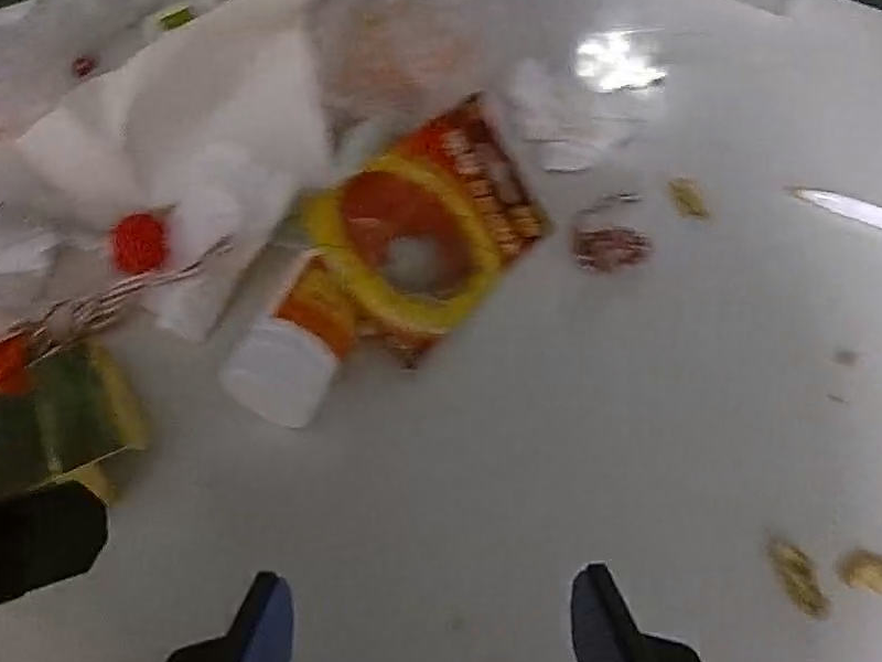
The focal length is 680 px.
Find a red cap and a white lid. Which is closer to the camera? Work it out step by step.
Red cap: at (138, 241), depth ≈ 30.1 cm
White lid: at (279, 370), depth ≈ 25.9 cm
Depths: 25.9 < 30.1
Closer: white lid
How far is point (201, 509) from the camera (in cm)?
27.1
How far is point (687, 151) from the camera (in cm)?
34.3
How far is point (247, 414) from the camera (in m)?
0.29
